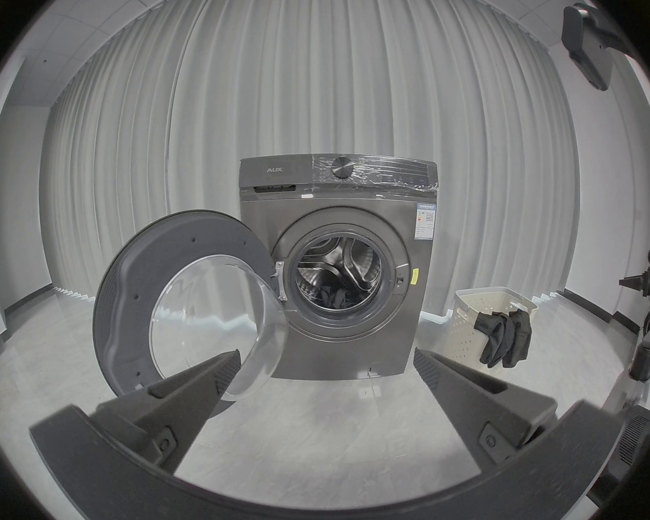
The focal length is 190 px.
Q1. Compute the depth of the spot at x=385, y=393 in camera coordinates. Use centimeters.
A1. About 63.7 centimeters from the camera.

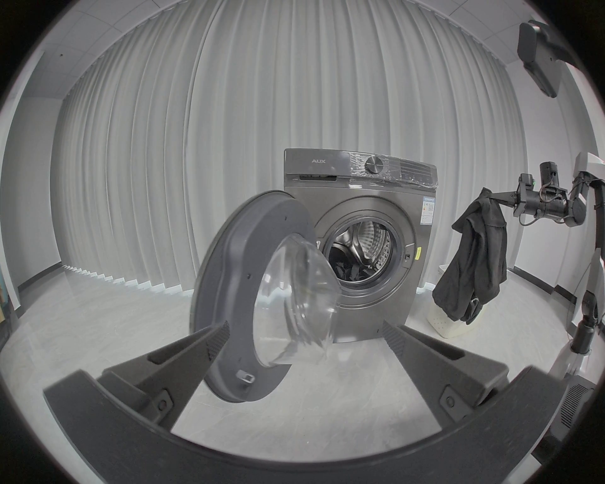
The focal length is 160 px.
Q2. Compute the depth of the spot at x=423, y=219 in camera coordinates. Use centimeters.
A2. About 55.8 centimeters from the camera.

